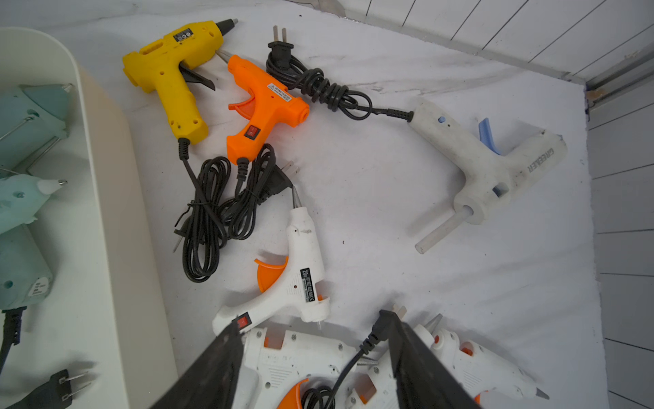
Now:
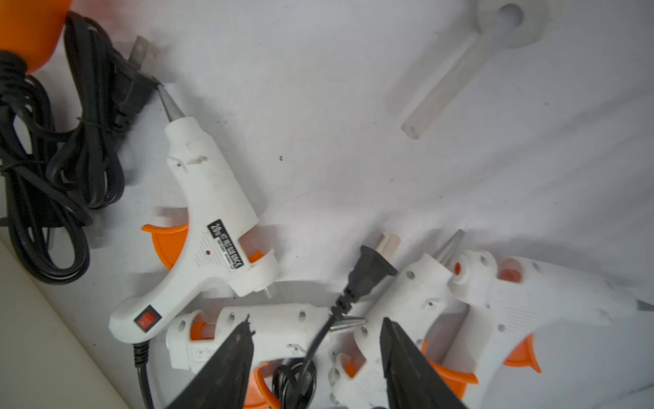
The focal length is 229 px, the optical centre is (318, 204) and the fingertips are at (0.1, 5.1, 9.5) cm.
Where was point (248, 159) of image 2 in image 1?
[326, 237]
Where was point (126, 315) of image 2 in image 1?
[227, 315]
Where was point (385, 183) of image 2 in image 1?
[399, 274]
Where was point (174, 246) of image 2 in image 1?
[269, 277]
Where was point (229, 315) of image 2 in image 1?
[292, 335]
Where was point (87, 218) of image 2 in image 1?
[224, 244]
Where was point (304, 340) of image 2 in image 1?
[340, 364]
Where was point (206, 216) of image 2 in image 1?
[301, 264]
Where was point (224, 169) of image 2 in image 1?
[316, 240]
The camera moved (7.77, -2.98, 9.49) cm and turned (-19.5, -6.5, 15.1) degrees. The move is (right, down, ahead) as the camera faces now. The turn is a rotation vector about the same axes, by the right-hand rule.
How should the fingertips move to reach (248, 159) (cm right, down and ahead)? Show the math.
Match in image 1: (326, 237)
Lens distortion: small
Without the rotation = (326, 237) rotated by (19.5, 6.5, -15.1) degrees = (351, 152)
Parallax in x = 351 - 248 = 103 px
Pixels from centre = 351 - 318 = 33 px
Depth = (focal length * move right - pixels from centre * move ahead) / parallax = (229 * 7.77 - 33 * 9.49) / 103 = (1779.33 - 313.17) / 103 = 1466.16 / 103 = 14.2 cm
Right of the camera: about -4.4 cm
Down from the camera: about -2.6 cm
From the fingertips = (right, down, depth) - fingertips = (-4.4, -2.6, 14.2) - (0.1, 5.1, 9.5) = (-4.5, -7.7, 4.7) cm
Between the fingers? no
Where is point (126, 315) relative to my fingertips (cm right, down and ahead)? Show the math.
Match in image 1: (227, 315)
Lens distortion: small
Without the rotation = (227, 315) rotated by (19.5, 6.5, -15.1) degrees = (282, 242)
Parallax in x = 282 - 126 = 156 px
Pixels from centre = 282 - 318 = -36 px
Depth = (focal length * move right - pixels from centre * move ahead) / parallax = (229 * 7.77 - (-36) * 9.49) / 156 = (1779.33 - (-341.64)) / 156 = 2120.97 / 156 = 13.6 cm
Right of the camera: about -11.5 cm
Down from the camera: about 6.2 cm
From the fingertips = (right, down, depth) - fingertips = (-11.5, 6.2, 13.6) - (0.1, 5.1, 9.5) = (-11.6, 1.1, 4.1) cm
Between the fingers? no
